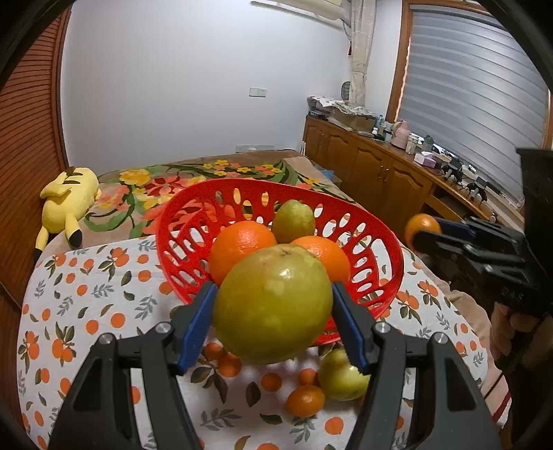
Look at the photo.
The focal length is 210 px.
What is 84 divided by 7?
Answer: 12
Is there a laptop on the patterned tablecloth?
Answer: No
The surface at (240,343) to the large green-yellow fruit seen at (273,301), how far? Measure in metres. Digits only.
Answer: 0.027
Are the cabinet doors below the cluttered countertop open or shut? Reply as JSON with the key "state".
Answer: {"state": "shut"}
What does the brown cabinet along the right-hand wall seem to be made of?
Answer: Wood
